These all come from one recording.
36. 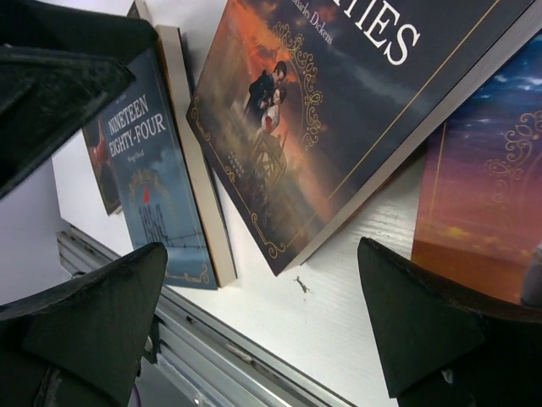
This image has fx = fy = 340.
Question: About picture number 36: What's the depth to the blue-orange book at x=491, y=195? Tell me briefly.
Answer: 118 millimeters from the camera.

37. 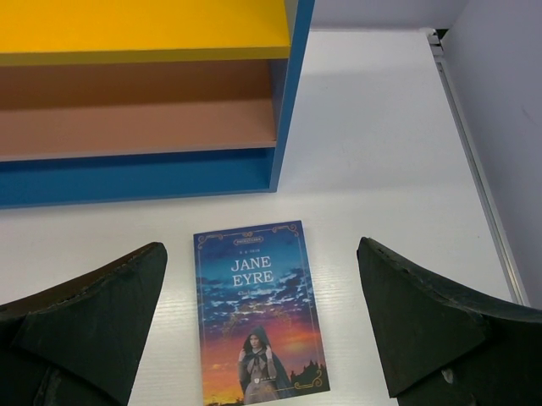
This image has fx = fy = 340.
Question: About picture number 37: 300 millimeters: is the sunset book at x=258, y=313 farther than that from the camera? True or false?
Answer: true

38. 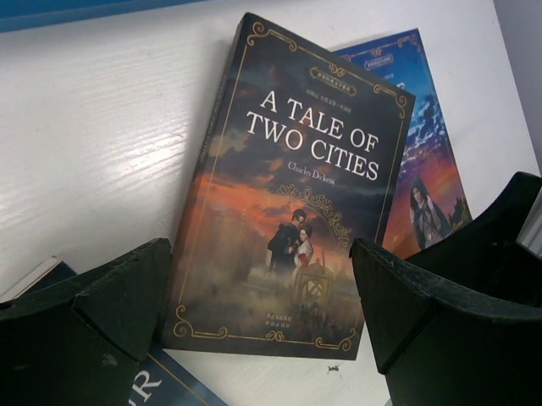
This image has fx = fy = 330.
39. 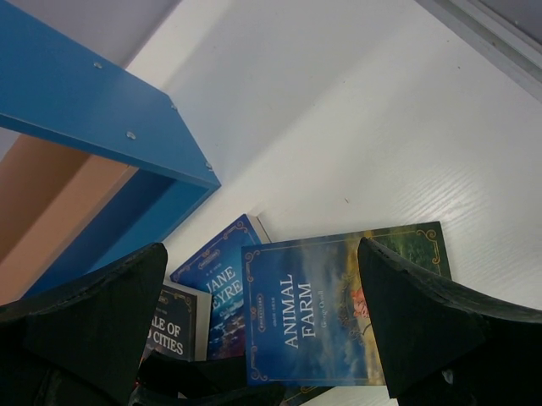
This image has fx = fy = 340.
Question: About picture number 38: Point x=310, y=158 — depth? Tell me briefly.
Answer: 219 millimeters, roughly.

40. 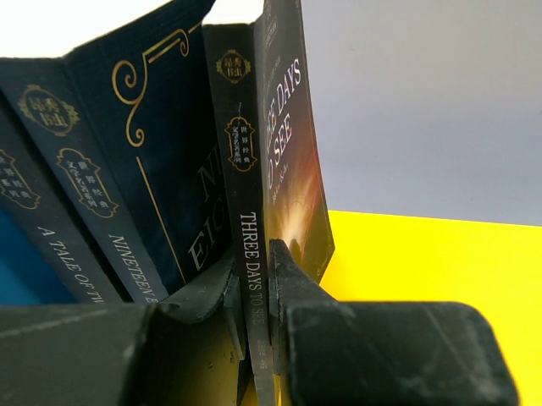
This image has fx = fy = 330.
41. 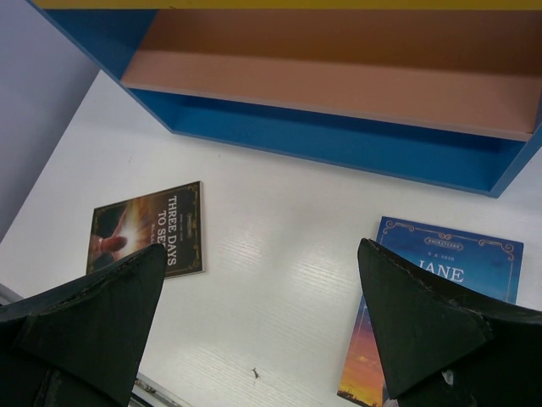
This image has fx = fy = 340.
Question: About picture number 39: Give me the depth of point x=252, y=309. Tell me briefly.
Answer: Roughly 344 millimeters.

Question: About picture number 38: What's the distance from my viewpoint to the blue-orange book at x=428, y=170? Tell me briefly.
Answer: 314 millimeters from the camera.

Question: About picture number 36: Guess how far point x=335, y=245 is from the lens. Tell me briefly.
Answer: About 199 millimeters.

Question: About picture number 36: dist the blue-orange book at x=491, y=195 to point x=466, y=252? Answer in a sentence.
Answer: I'd say 24 millimeters.

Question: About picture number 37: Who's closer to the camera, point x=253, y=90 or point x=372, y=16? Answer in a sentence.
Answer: Point x=253, y=90 is closer.

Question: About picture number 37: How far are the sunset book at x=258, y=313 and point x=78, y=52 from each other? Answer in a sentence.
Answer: That's roughly 317 millimeters.

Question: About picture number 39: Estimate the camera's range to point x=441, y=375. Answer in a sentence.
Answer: It's roughly 77 millimeters from the lens.

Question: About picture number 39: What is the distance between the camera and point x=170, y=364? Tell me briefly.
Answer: About 327 millimeters from the camera.

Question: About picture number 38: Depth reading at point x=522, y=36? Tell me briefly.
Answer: Looks like 525 millimeters.

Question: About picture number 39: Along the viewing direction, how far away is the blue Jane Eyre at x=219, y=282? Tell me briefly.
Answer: 392 millimeters.

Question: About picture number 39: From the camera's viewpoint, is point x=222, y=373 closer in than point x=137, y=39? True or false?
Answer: true

